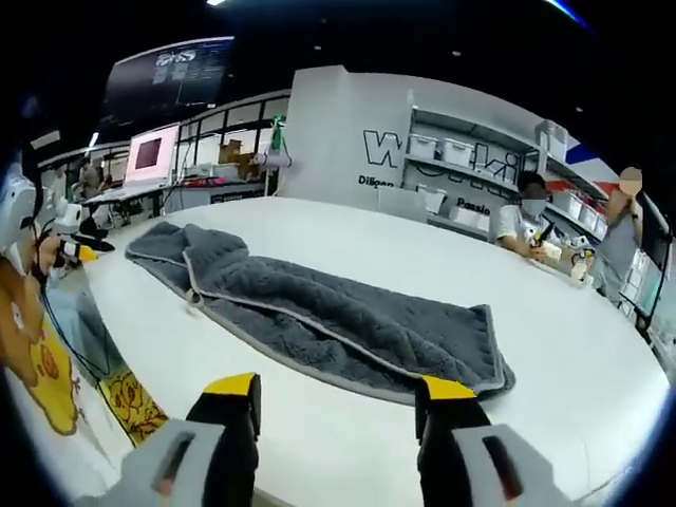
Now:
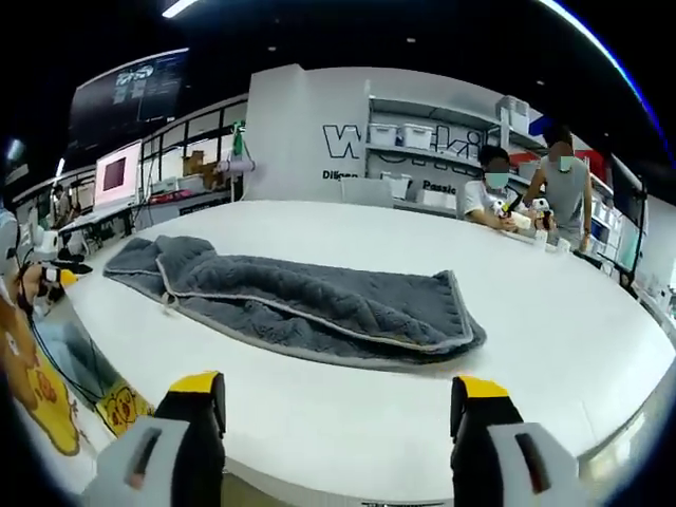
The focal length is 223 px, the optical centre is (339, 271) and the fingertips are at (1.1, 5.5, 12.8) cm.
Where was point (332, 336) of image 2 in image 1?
[367, 365]
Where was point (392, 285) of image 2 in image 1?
[428, 313]
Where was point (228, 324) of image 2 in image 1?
[257, 337]
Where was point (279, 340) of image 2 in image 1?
[311, 363]
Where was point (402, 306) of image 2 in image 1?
[439, 340]
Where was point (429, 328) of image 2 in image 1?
[464, 368]
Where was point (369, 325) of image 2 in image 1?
[407, 359]
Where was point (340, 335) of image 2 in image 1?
[376, 365]
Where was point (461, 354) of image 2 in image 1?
[489, 397]
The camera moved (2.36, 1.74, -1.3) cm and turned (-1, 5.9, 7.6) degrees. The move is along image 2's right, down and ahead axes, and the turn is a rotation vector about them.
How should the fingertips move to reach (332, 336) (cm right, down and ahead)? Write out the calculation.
Same point in image 1: (367, 365)
Lens distortion: too large to triangulate
Depth ≈ 20.7 cm
Right of the camera ≈ -0.7 cm
Down from the camera ≈ 6.2 cm
Offset = (right, down, depth) - fingertips = (-0.7, 6.2, 20.7) - (1.1, 5.5, 12.8) = (-1.8, 0.7, 7.9) cm
Would closing now pinch that exact spot? no
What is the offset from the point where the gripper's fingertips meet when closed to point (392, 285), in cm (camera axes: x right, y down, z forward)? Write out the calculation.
Same point in image 1: (428, 313)
Lens distortion: too large to triangulate
Depth ≈ 29.7 cm
Right of the camera = (x - centre x) × depth / focal length = (392 - 339) × 29.7 / 223 = 7.1 cm
Down from the camera = (y - centre y) × depth / focal length = (285 - 271) × 29.7 / 223 = 1.9 cm
Offset = (right, down, depth) - fingertips = (7.1, 1.9, 29.7) - (1.1, 5.5, 12.8) = (6.0, -3.6, 16.9) cm
Would closing now pinch that exact spot? no
